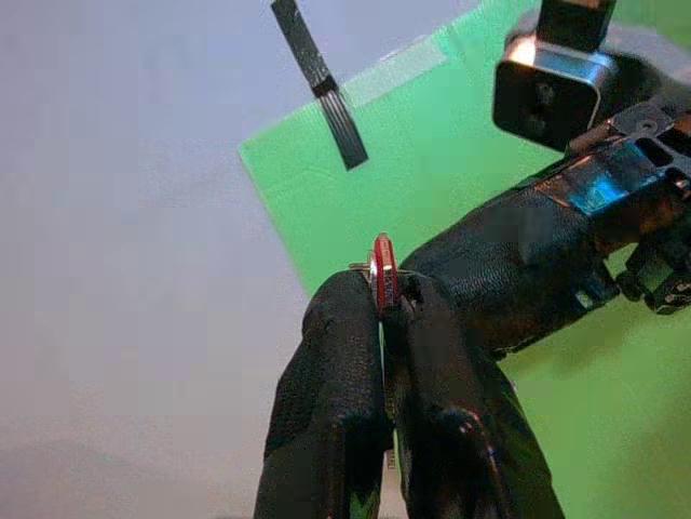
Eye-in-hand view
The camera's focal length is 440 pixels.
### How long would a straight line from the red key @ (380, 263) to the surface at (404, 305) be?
1.1 centimetres

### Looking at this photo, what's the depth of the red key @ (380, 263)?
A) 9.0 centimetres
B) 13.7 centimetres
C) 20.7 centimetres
A

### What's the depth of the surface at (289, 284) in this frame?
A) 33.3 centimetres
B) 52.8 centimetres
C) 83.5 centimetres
A

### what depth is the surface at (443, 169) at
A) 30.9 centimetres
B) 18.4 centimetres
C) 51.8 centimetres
A

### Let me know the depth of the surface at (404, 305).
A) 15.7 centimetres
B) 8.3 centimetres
B

